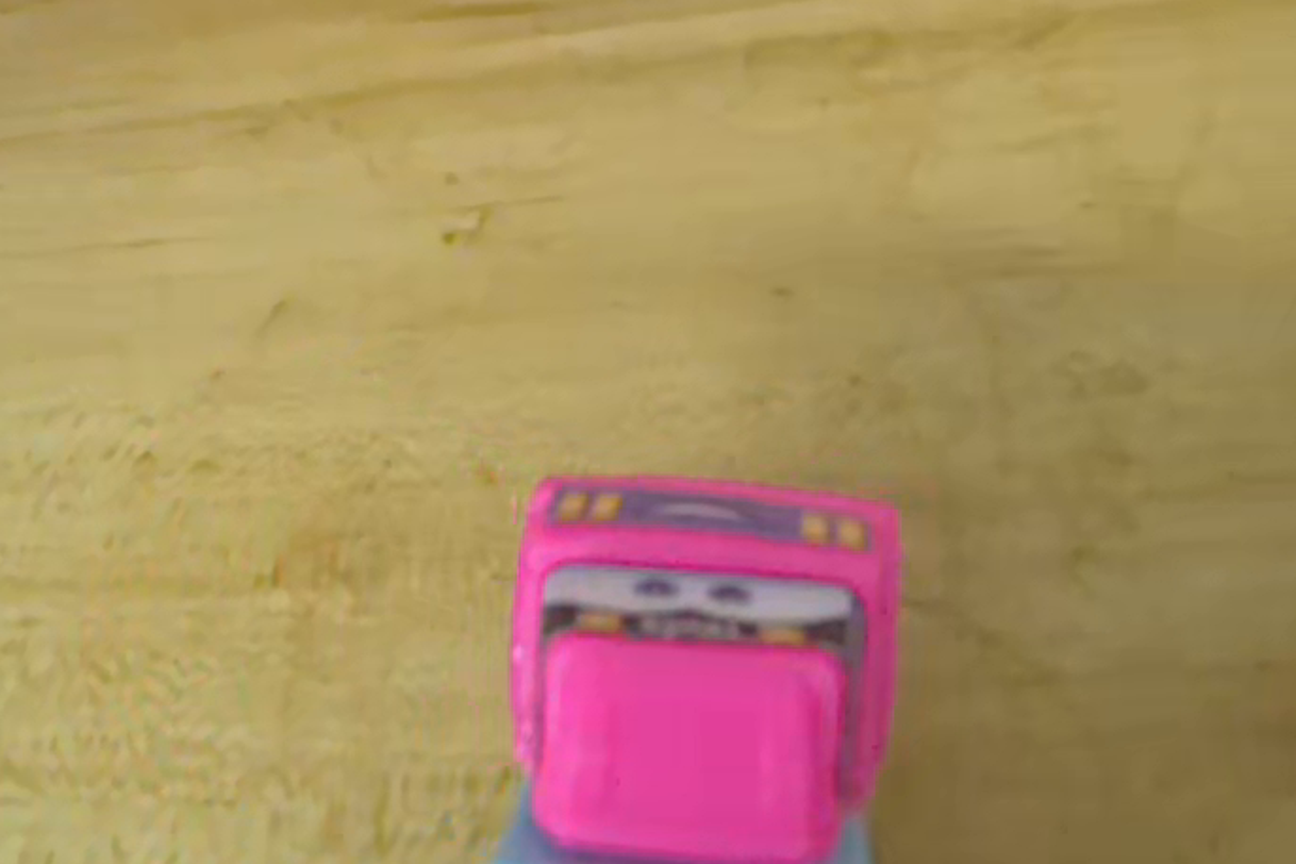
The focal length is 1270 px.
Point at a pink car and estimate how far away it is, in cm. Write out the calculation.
Pixel: (704, 625)
Endpoints: (511, 657), (894, 691)
Span in the image = √((894 - 511)² + (691 - 657)²) = 385 px
Actual span ≈ 2.8 cm
Depth = focal length · actual span / span in the image = 1270 · 2.8 / 385 = 9.2 cm
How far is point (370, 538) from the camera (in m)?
0.14
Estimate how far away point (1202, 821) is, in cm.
10.8
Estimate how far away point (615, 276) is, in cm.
14.6
